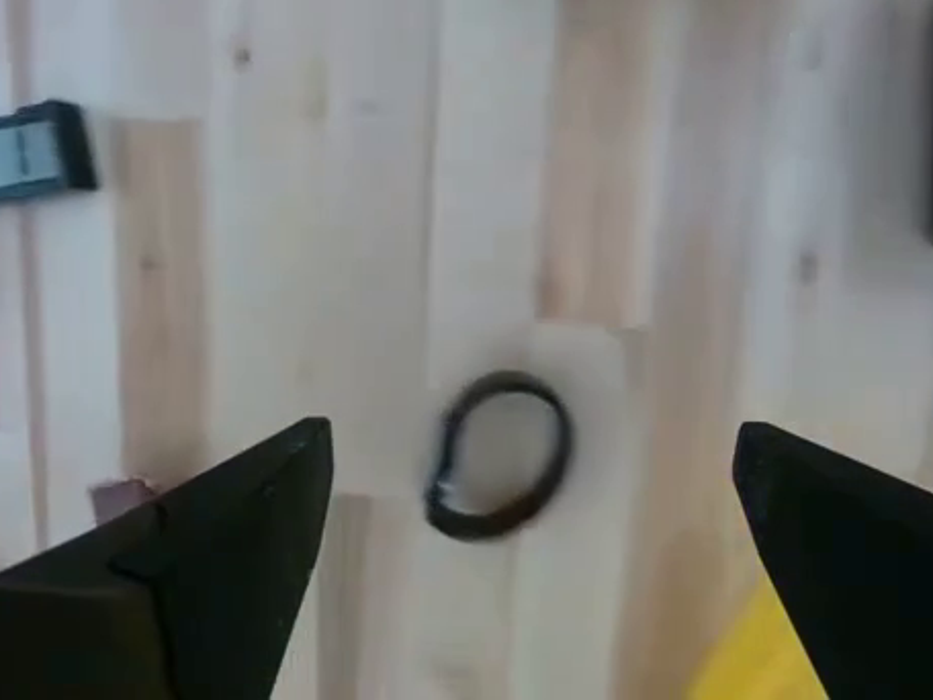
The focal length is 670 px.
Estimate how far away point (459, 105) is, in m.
0.256
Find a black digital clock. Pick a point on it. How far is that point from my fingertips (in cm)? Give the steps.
Where the fingertips would meet: pixel (538, 448), depth: about 10.9 cm
Black digital clock: pixel (7, 158), depth: about 26.6 cm
Ahead = object depth - fingertip depth = 26.6 - 10.9 = 15.7 cm
Right of the fingertips: about -19.8 cm
Down from the fingertips: about -9.0 cm
Straight-line distance = sqrt(ahead^2 + right^2 + down^2) = sqrt(15.7^2 + (-19.8)^2 + (-9.0)^2) = 26.8 cm
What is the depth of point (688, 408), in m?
0.265
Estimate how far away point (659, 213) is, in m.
0.254
